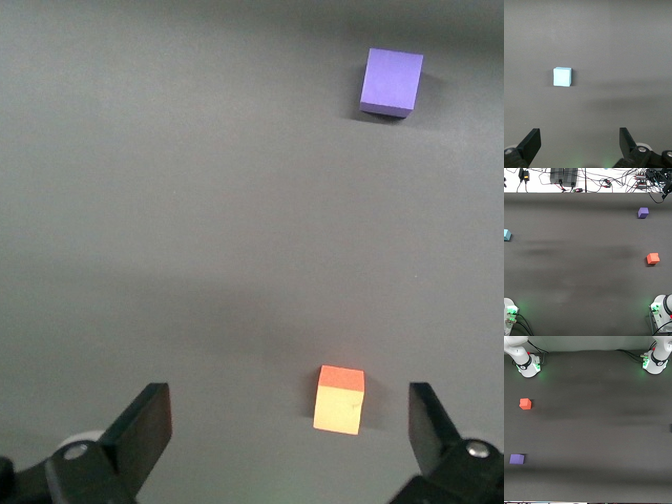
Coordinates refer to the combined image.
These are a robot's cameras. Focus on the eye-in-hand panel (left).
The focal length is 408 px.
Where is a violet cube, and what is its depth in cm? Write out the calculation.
Location: (392, 81)
Endpoints: (363, 78), (417, 87)
Size in the image = sqrt((417 - 363)^2 + (87 - 78)^2) = 55 px
Physical size: about 6.2 cm
Distance = focal length * physical size / size in the image = 408 * 6.2 / 55 = 46.0 cm
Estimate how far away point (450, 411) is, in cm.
56.6
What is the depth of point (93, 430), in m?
0.636
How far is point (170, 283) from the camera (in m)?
0.585
